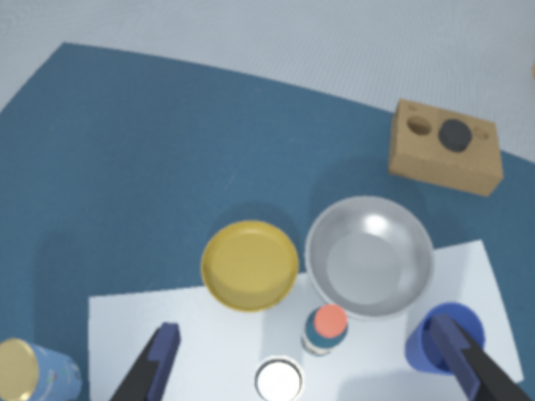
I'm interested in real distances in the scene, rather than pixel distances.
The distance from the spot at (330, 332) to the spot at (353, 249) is 17.7 cm.
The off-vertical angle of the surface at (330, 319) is 90 deg.
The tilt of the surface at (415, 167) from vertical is 0 deg.
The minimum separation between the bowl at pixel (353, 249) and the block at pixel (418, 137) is 8.0 cm.
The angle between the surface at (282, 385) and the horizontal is 0 deg.
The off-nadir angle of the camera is 30 deg.
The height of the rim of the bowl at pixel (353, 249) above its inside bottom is 4.4 cm.
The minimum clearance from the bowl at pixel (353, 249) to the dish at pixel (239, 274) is 1.3 cm.
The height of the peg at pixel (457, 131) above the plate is 1.9 cm.
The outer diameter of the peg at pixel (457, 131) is 5.1 cm.
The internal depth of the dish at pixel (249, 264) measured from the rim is 1.7 cm.
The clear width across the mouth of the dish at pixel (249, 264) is 11.8 cm.
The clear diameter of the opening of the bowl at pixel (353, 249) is 15.3 cm.
